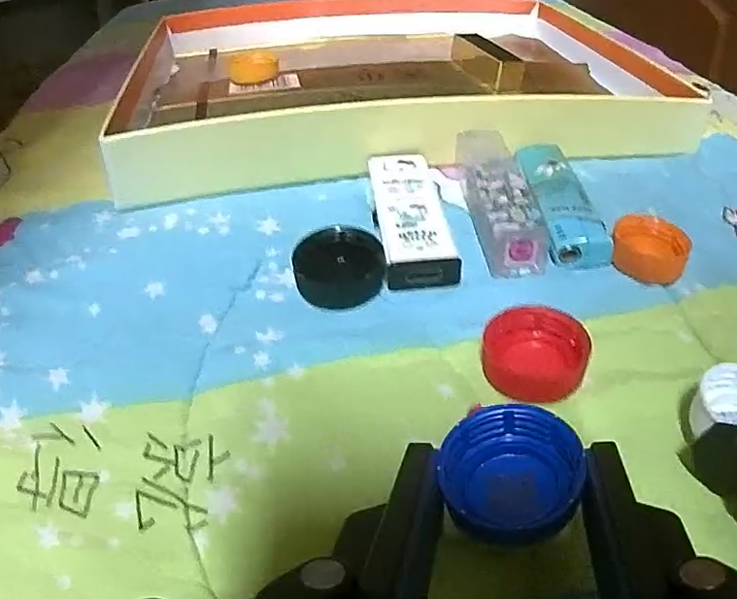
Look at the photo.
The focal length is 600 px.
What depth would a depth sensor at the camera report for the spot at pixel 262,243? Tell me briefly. 21.9 cm from the camera.
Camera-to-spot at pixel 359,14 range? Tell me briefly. Around 41.8 cm.
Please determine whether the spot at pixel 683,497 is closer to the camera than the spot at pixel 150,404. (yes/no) Yes.
